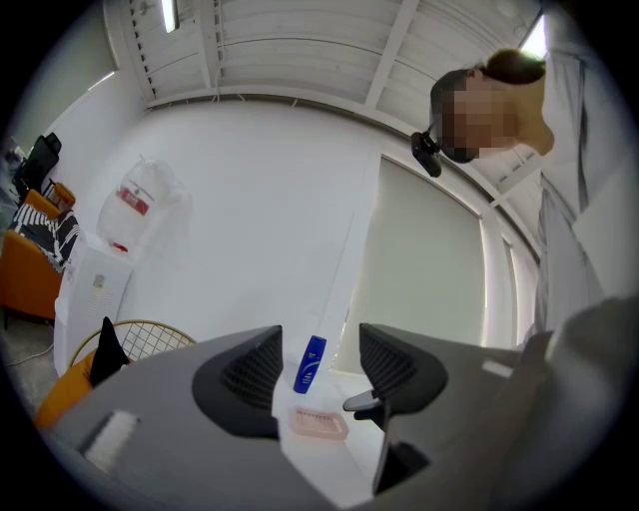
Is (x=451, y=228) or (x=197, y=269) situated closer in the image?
(x=197, y=269)

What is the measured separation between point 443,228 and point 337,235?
1.113 m

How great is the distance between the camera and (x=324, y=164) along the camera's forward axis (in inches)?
35.40

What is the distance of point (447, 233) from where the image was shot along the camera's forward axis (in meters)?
1.114

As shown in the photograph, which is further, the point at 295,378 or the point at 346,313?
the point at 346,313

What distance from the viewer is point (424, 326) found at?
2.572 feet

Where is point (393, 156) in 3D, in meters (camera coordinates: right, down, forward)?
(0.732, -0.995, 1.259)

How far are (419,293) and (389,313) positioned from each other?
27.4cm

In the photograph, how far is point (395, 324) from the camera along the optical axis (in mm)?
758

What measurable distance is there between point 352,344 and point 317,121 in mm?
1795

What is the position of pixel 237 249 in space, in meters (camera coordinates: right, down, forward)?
(-0.362, -0.028, 0.603)

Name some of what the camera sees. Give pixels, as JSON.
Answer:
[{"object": "dish", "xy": [320, 423]}]

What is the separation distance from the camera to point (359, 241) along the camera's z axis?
0.723m

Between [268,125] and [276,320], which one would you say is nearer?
[276,320]

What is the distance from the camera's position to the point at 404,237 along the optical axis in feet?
3.229

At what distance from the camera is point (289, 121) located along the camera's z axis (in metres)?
1.076

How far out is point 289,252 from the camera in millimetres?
640

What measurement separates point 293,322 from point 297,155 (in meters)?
0.999
